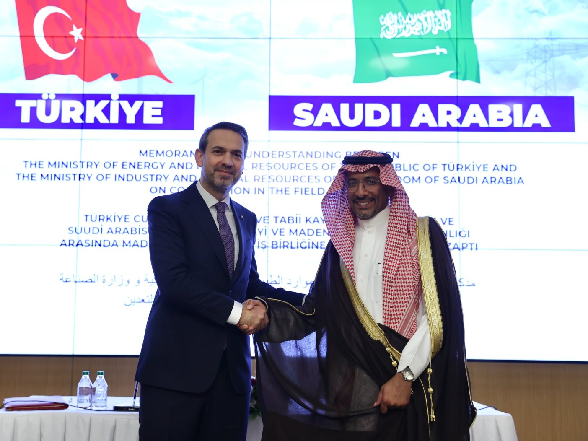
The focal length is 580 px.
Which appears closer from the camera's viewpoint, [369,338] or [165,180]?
[369,338]

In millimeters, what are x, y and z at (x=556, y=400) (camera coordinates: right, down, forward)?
(1796, 1229, 3976)

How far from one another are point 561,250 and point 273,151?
1.95 m

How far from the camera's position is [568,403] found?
13.0 ft

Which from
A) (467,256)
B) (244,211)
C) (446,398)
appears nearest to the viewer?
(446,398)

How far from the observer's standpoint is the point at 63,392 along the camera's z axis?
4019 millimetres

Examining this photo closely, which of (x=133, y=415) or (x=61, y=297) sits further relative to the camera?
(x=61, y=297)

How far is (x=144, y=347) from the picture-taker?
234 centimetres

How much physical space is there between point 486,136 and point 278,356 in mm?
2242

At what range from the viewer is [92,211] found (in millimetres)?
3793

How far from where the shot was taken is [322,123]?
382 centimetres

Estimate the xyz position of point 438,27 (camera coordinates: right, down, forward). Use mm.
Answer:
(958, -1280, 3866)

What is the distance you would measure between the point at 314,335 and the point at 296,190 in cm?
158

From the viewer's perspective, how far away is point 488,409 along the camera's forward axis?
305cm

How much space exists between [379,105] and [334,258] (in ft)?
5.58

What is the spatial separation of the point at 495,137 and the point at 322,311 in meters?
2.07

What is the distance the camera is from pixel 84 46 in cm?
391

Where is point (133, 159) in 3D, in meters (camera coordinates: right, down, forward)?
(-1.05, -0.40, 3.81)

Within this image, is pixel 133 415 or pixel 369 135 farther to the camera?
pixel 369 135

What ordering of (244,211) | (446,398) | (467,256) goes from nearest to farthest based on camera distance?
1. (446,398)
2. (244,211)
3. (467,256)

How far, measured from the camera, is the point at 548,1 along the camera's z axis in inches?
151

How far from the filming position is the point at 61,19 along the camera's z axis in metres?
3.94

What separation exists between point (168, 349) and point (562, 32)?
324 cm
